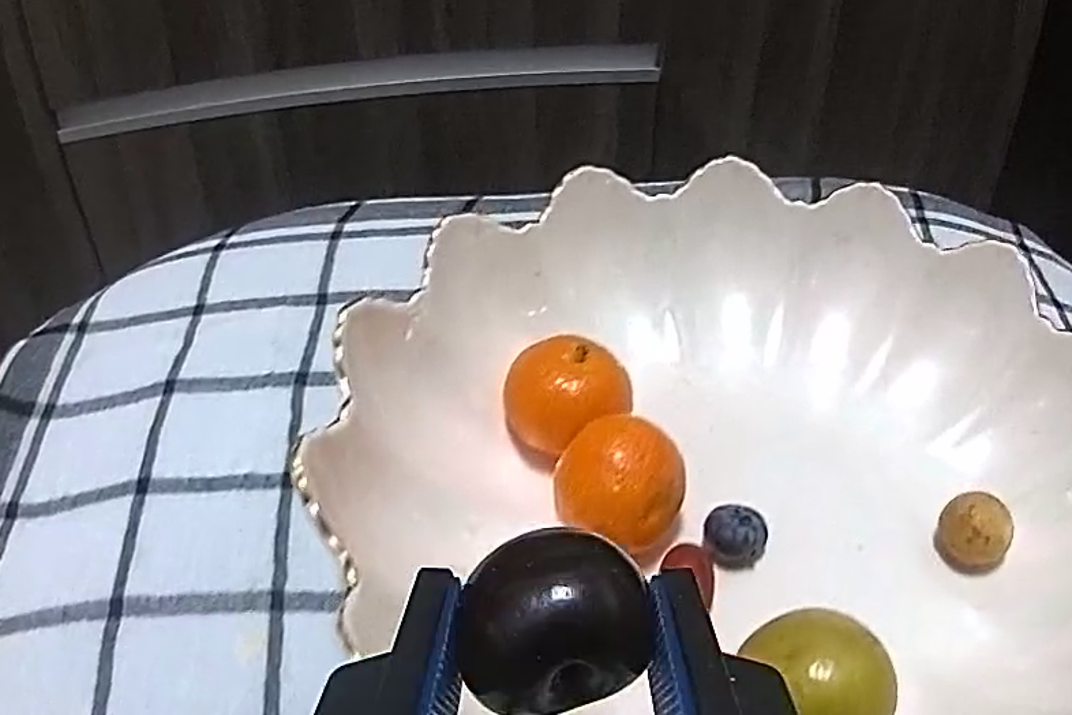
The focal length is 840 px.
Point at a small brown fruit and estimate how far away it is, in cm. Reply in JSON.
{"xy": [974, 531], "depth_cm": 25.5}
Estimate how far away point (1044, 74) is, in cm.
71.2
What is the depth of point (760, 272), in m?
0.343
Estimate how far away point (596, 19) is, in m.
0.706
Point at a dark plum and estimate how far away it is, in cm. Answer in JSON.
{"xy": [554, 622], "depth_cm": 10.5}
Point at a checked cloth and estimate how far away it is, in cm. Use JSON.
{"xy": [128, 490], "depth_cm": 29.3}
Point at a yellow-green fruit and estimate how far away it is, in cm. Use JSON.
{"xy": [820, 674], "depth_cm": 19.6}
